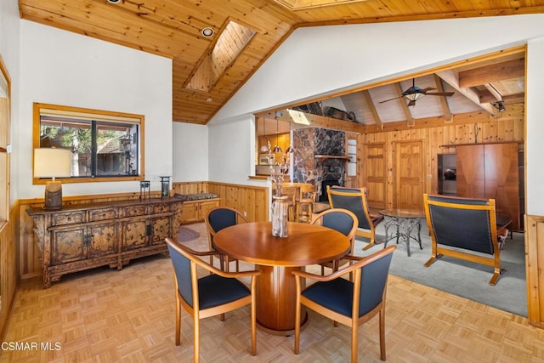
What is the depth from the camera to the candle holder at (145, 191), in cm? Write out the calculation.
Edge pixels: (144, 180), (144, 199)
Real size parallel to the image plane ~ 28.5 cm
Size in the image = 199 - 180 = 19 px
Focal length ~ 260 px
Distance from the camera = focal length * real size / size in the image = 260 * 28.5 / 19 = 390.0 cm
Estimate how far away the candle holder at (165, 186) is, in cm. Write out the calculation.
Edge pixels: (165, 176), (165, 197)
Real size parallel to the image plane ~ 31.5 cm
Size in the image = 197 - 176 = 21 px
Distance from the camera = focal length * real size / size in the image = 260 * 31.5 / 21 = 390.0 cm
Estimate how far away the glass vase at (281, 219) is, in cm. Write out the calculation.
Edge pixels: (280, 195), (280, 237)
Real size parallel to the image plane ~ 34.7 cm
Size in the image = 237 - 195 = 42 px
Distance from the camera = focal length * real size / size in the image = 260 * 34.7 / 42 = 214.8 cm
